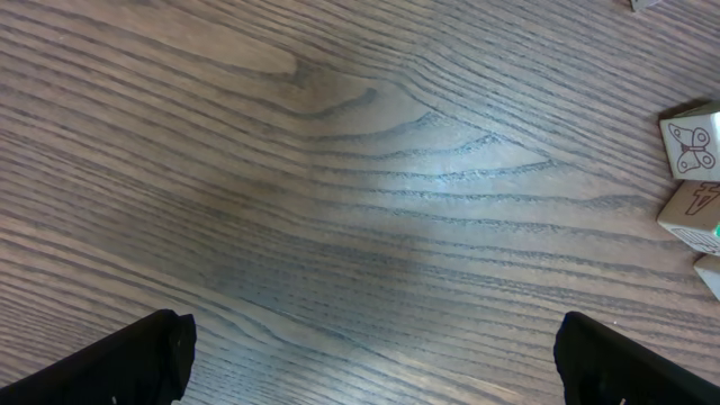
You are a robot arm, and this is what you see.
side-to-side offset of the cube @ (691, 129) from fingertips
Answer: 5.8 inches right.
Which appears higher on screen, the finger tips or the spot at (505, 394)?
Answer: In the photo, the finger tips appear higher than the spot at (505, 394).
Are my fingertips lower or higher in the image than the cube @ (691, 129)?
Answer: The fingertips are lower in the image.
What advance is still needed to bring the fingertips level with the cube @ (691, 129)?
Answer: Close to 3.5 inches.
